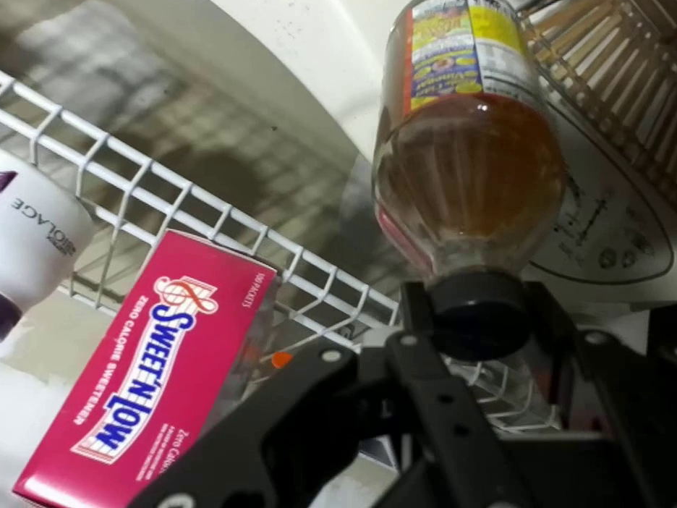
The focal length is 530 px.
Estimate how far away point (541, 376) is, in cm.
14.6
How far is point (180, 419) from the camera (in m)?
0.248
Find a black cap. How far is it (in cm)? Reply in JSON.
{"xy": [477, 297], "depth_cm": 15.1}
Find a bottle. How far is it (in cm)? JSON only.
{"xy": [467, 159], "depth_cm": 18.6}
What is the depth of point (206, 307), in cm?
27.8
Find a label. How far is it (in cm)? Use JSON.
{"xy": [464, 58], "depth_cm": 20.8}
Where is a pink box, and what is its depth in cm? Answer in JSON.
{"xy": [162, 380], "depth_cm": 25.3}
